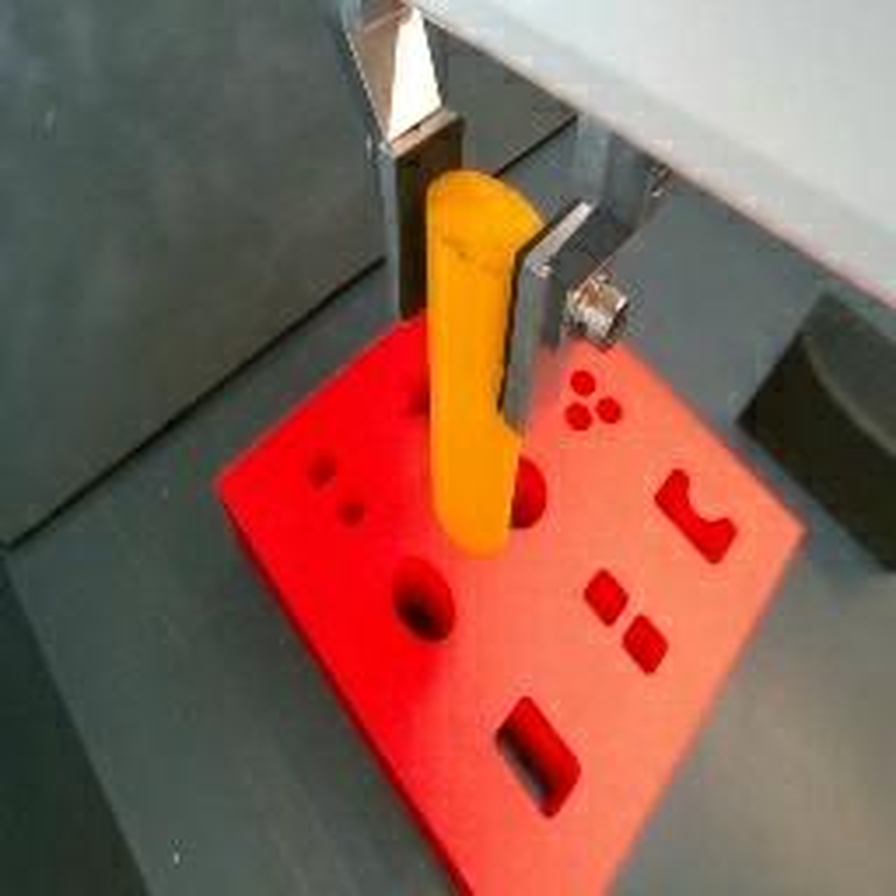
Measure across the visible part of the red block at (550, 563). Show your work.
Physical span ≈ 23.0 cm
Edge pixels: (362, 726), (704, 432)
Apparent span = √((704 - 362)² + (726 - 432)²) = 451 px
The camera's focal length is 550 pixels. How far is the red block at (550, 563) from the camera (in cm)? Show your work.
Depth = focal length · physical span / apparent span = 550 · 23.0 / 451 = 28.0 cm
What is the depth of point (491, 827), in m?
0.232
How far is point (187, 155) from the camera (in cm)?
33.4
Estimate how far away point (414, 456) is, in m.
0.302
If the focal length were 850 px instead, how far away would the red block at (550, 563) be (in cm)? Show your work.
Depth = focal length · physical span / apparent span = 850 · 23.0 / 451 = 43.3 cm
